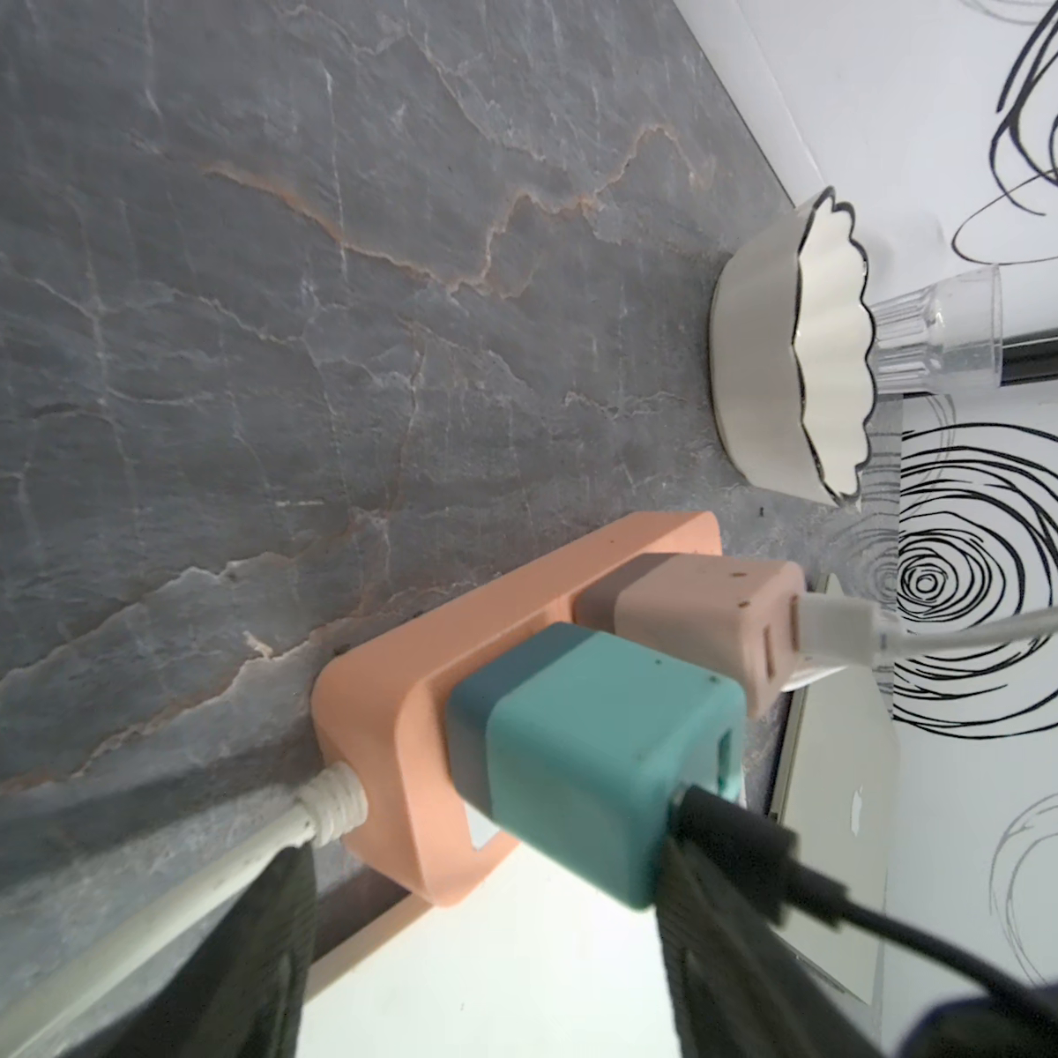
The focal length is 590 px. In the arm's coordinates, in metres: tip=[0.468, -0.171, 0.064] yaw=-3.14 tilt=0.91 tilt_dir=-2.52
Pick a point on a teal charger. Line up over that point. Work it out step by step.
Teal charger: pixel (590, 725)
Going straight down, the gripper lands at: (350, 800)
Offset right in the image ≈ 0.018 m
Offset up in the image ≈ 0.020 m
Image right, in the arm's axes = (cos(yaw), sin(yaw)) = (cos(-3.14), sin(-3.14)) = (-1.000, -0.002)
Image up, in the arm's axes = (-sin(yaw), cos(yaw)) = (0.002, -1.000)
Move = offset right · image right + offset up · image up = 0.018 · (-1.000, -0.002) + 0.020 · (0.002, -1.000) = (-0.018, -0.020) m
New position = tip + move = (0.468, -0.171) + (-0.018, -0.020) = (0.450, -0.191) m
Length of the move = √((-0.018)² + (-0.020)²) = 0.027 m
Lined up already (within 0.02 m)? 0.027 ≥ 0.02, so no
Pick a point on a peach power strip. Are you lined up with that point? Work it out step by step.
Peach power strip: pixel (378, 696)
Going straight down, the gripper lands at: (350, 800)
Offset right in the image ≈ 0.002 m
Offset up in the image ≈ 0.021 m
Image right, in the arm's axes = (cos(yaw), sin(yaw)) = (cos(-3.14), sin(-3.14)) = (-1.000, -0.002)
Image up, in the arm's axes = (-sin(yaw), cos(yaw)) = (0.002, -1.000)
Move = offset right · image right + offset up · image up = 0.002 · (-1.000, -0.002) + 0.021 · (0.002, -1.000) = (-0.002, -0.021) m
New position = tip + move = (0.468, -0.171) + (-0.002, -0.021) = (0.466, -0.192) m
Length of the move = √((-0.002)² + (-0.021)²) = 0.021 m
Lined up (within 0.02 m)? 0.021 ≥ 0.02, so no
